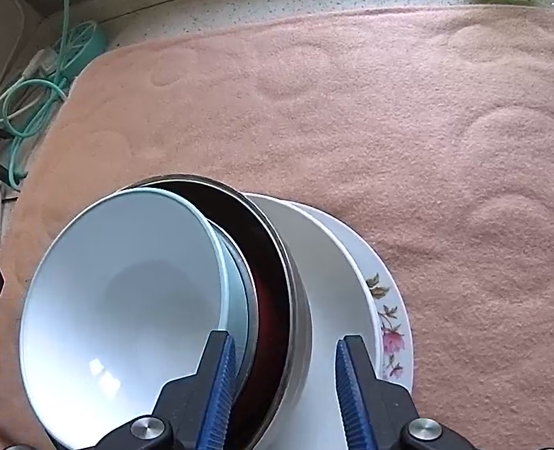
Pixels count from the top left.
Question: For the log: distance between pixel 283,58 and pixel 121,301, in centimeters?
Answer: about 26.1 cm

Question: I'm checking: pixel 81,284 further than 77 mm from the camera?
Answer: yes

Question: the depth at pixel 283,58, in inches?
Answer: about 14.2 in

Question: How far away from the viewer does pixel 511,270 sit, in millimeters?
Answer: about 222 mm

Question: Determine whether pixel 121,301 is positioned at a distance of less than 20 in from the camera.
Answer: yes

